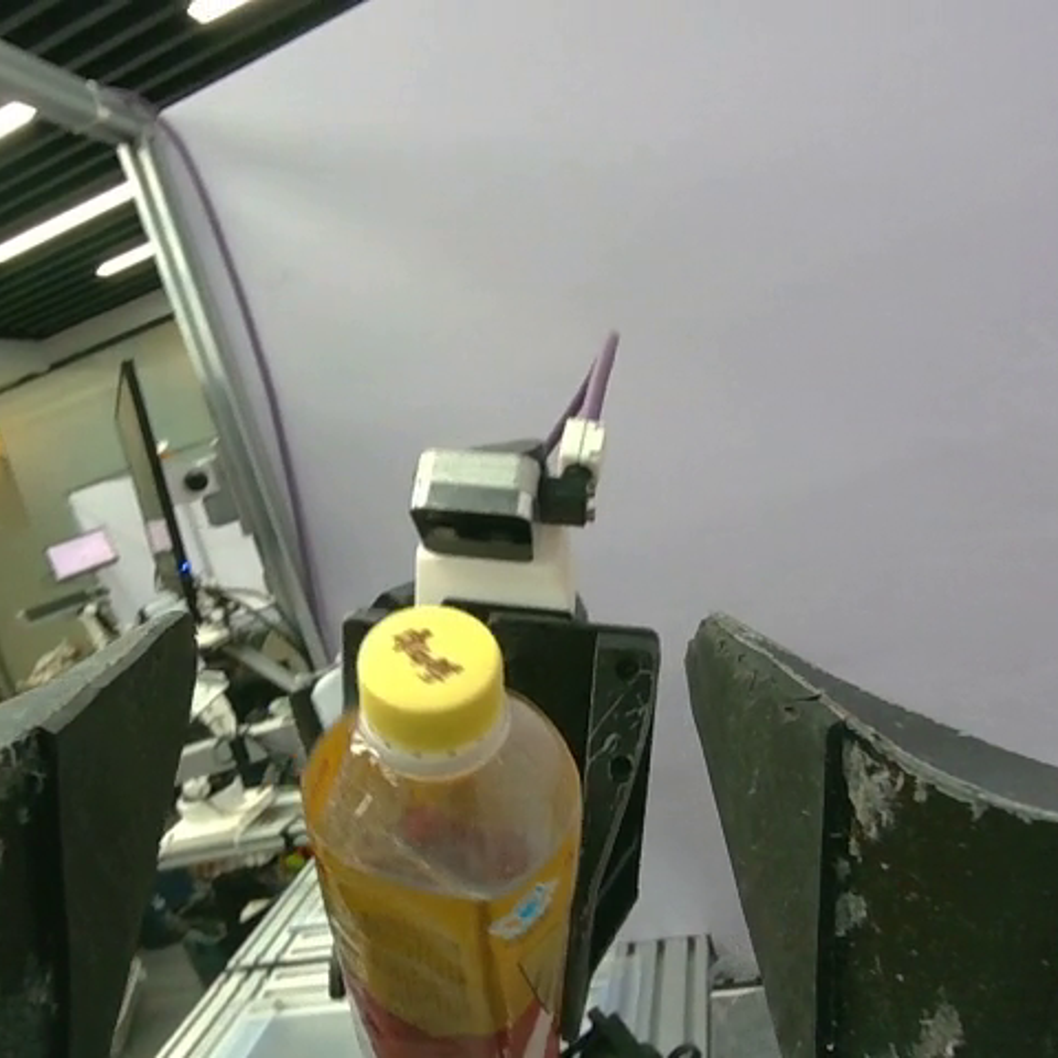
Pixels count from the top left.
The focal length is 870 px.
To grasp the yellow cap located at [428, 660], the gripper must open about 1 inch.
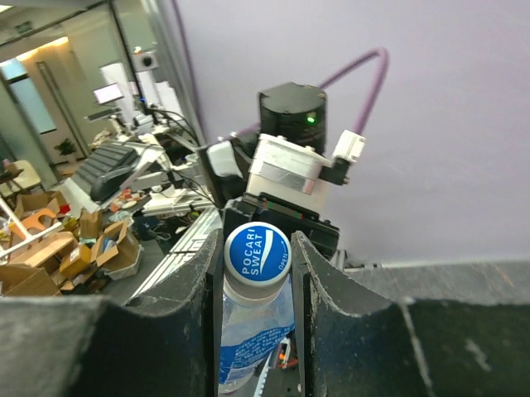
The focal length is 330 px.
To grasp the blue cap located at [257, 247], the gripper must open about 1 inch.
